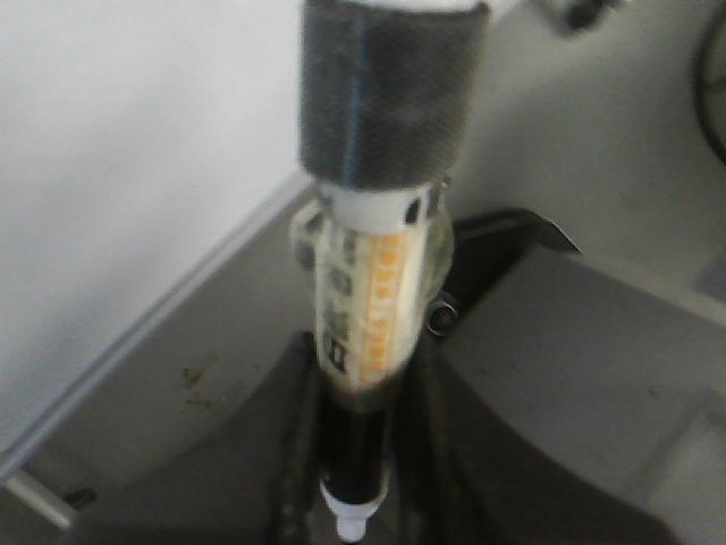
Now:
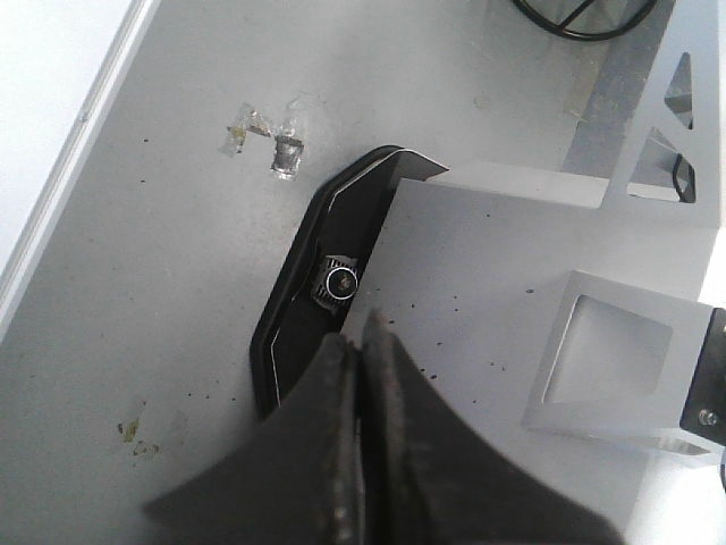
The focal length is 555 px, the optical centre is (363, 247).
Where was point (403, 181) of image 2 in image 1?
[534, 247]
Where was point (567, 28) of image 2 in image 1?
out of view
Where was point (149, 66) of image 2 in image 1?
hidden
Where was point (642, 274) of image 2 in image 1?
out of view
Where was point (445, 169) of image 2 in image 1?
[576, 250]
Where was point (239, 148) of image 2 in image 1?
hidden
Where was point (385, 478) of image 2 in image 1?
on the gripper
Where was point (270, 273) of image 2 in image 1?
hidden
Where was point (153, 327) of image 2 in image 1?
[253, 291]
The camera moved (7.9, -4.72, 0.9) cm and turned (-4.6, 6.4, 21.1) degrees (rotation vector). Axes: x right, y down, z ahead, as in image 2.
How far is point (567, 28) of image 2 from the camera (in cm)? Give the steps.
Same point in image 1: out of view, so can't triangulate
Estimated depth ≈ 125.9 cm
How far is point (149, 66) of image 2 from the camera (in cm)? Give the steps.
Same point in image 1: hidden, so can't triangulate
Estimated depth ≈ 94.0 cm
